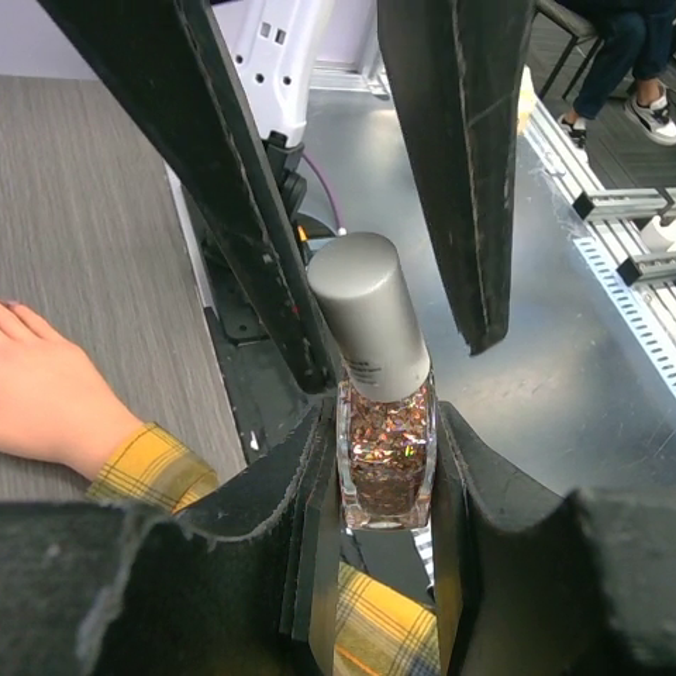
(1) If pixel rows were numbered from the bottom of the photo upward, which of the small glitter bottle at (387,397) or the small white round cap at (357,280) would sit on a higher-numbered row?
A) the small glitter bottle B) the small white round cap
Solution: B
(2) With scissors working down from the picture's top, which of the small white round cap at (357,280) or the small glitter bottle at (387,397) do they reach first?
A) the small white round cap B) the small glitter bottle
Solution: A
